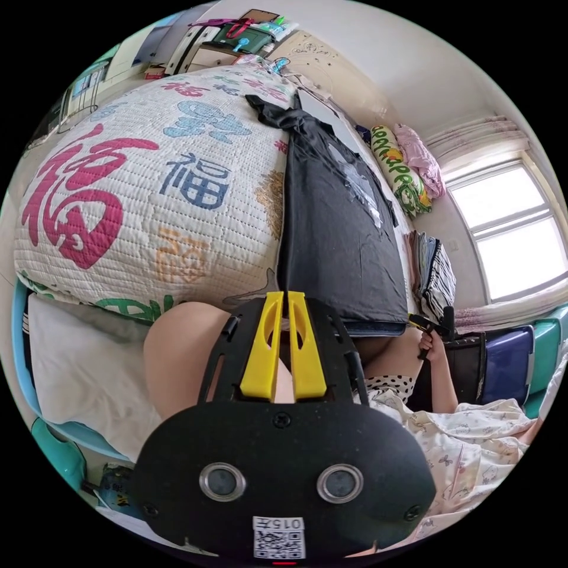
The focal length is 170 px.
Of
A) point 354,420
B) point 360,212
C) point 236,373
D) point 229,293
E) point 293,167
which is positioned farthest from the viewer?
point 360,212

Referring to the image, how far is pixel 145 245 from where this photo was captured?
15.7cm

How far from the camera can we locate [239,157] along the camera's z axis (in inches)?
9.84

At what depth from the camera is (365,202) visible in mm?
503

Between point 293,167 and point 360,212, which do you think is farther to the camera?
point 360,212

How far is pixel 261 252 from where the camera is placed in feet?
0.782

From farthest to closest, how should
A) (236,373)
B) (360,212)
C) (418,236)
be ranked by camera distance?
(418,236) > (360,212) > (236,373)

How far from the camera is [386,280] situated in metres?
0.461

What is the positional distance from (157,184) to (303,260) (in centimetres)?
24.2

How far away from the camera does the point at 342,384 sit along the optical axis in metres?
0.062

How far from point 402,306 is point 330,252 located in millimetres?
413

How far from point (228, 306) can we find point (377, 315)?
13.66 inches

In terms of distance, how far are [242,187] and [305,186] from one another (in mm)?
151

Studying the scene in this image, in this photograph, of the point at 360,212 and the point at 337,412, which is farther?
the point at 360,212

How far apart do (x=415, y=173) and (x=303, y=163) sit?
1.681 meters

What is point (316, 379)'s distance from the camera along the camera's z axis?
0.065m

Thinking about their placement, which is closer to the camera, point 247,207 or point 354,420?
point 354,420

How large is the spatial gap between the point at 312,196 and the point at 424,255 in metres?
0.906

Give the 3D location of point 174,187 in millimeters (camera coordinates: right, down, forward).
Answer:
(-145, -133, 163)

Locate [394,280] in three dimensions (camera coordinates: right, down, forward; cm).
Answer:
(38.4, -3.3, 51.3)

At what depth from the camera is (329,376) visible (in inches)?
2.58

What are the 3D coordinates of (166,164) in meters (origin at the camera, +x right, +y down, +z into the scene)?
(-0.169, -0.179, 0.158)

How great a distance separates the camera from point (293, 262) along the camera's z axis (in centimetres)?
25.1
